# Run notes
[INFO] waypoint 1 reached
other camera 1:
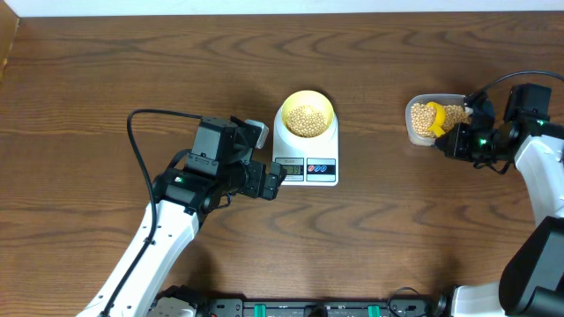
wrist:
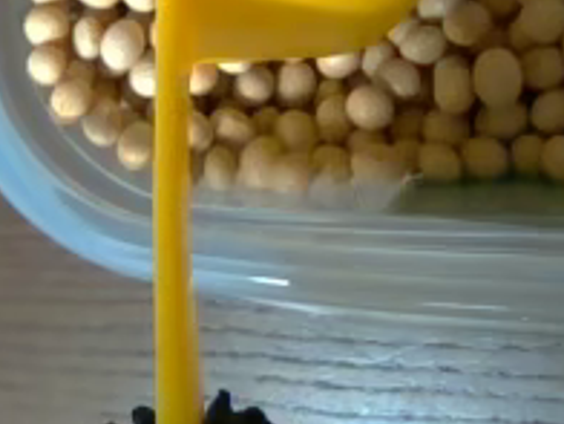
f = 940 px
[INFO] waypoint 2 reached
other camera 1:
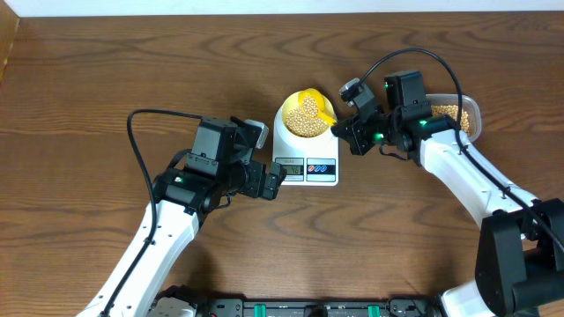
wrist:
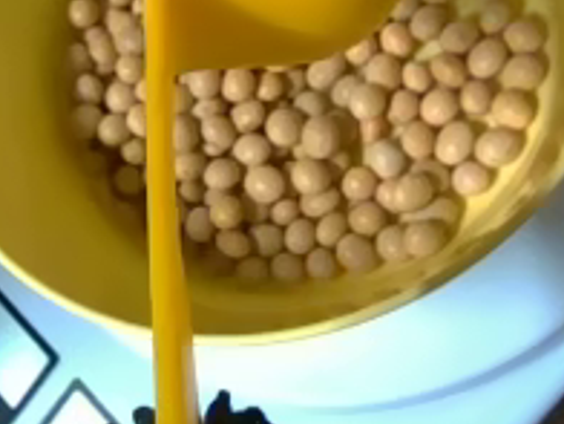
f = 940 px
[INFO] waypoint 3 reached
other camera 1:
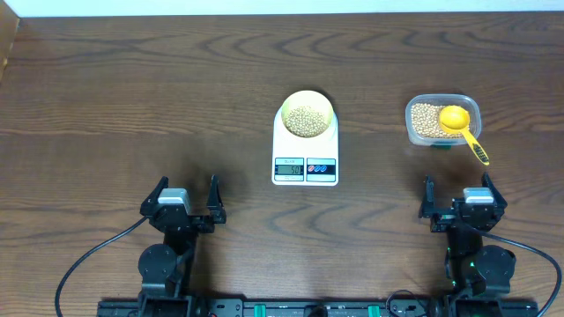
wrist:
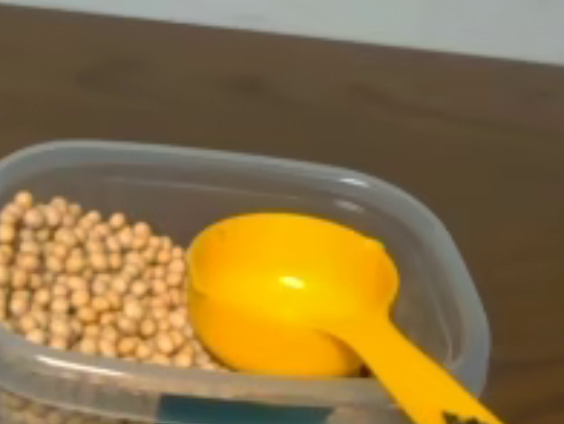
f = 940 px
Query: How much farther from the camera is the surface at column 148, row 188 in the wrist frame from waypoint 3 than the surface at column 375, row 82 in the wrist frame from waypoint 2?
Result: 15.6 cm
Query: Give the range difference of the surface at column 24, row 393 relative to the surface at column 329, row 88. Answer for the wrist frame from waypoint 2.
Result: Approximately 3.3 cm
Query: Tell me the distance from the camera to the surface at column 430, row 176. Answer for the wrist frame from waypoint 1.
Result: Approximately 12.9 cm
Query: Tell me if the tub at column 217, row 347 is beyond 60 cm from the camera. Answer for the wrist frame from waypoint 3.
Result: No
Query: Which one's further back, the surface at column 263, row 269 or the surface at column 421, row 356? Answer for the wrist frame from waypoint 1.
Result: The surface at column 421, row 356
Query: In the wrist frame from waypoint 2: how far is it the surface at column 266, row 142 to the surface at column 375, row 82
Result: Approximately 2.2 cm
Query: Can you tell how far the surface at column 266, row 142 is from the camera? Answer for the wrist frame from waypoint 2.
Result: Approximately 17.0 cm
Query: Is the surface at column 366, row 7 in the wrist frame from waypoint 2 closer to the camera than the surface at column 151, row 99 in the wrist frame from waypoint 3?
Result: Yes
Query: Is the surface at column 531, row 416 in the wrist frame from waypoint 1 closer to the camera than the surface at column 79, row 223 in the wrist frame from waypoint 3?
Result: Yes
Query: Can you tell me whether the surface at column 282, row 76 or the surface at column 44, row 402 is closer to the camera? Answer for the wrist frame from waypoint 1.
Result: The surface at column 282, row 76
